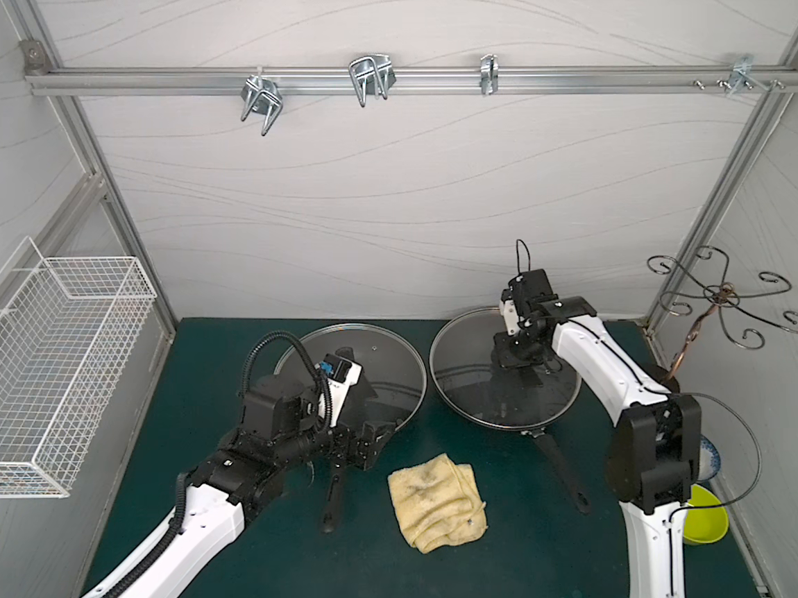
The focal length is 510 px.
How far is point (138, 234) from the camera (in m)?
1.063
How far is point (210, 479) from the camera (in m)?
0.559
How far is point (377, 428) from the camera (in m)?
0.681
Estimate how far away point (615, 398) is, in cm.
62.0
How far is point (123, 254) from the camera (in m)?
1.067
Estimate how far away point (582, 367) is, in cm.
68.8
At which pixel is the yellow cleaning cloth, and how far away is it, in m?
(438, 503), 0.923 m
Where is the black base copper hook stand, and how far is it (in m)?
(714, 292), 0.844 m
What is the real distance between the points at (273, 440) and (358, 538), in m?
0.385
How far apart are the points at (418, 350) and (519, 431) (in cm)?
26.4
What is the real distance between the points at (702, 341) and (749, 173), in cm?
34.2
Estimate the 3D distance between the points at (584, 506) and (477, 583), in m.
0.223
